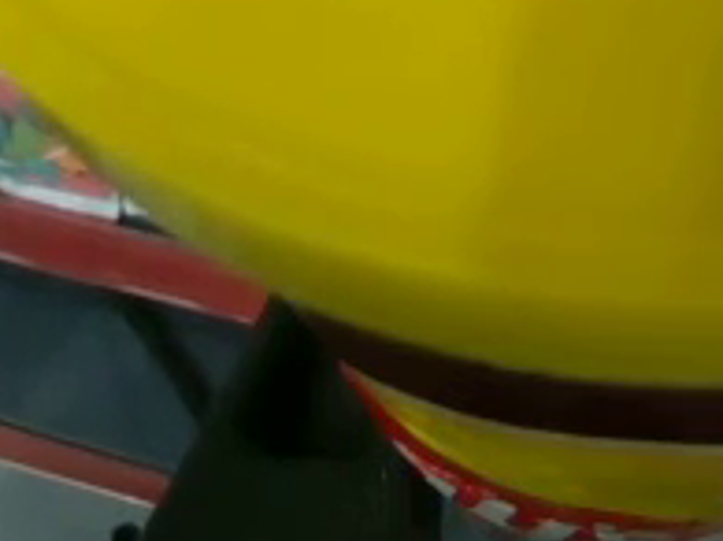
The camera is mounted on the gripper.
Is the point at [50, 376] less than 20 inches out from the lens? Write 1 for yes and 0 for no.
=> 0
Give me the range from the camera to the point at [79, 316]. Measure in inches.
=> approx. 44.6 inches
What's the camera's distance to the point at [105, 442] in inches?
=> approx. 43.0 inches
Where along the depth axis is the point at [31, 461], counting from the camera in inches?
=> approx. 45.7 inches
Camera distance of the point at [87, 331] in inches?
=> approx. 44.4 inches
